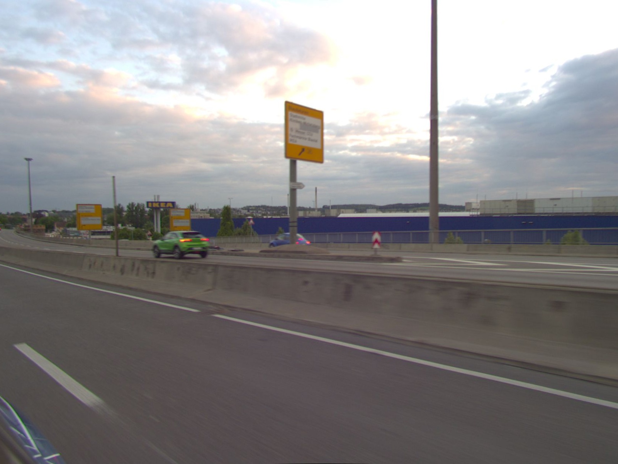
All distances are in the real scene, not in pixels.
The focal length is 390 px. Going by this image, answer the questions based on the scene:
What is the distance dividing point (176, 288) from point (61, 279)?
807cm

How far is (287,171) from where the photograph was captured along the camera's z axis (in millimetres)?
21345

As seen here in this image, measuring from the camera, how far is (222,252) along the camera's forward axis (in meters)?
20.5

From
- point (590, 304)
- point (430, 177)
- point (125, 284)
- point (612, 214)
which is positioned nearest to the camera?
point (590, 304)

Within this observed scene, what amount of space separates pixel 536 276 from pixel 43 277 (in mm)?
19780

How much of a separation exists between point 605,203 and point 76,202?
74.7m

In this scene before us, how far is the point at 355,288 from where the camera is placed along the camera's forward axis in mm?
6566

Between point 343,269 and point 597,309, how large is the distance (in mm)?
11659

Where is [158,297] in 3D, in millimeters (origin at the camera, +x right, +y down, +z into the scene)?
(-3790, 1602, 9954)

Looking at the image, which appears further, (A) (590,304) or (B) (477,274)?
(B) (477,274)

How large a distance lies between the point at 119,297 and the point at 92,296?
93 cm

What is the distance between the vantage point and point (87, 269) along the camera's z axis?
1604 centimetres

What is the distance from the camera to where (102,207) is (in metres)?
55.4

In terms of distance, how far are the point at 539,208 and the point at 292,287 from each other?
64.7 m

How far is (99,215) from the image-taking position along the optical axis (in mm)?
55611

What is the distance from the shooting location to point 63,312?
8.80 m

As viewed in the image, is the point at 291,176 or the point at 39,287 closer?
the point at 39,287

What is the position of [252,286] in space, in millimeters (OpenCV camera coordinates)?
(-1235, 1155, 8478)

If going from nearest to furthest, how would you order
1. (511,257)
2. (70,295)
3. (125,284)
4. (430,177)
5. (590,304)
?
(590,304) < (70,295) < (125,284) < (511,257) < (430,177)

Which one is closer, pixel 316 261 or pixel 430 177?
pixel 316 261

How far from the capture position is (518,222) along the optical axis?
51.3m

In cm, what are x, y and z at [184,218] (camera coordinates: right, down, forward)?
(-1969, -209, 6236)

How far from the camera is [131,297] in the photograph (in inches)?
424
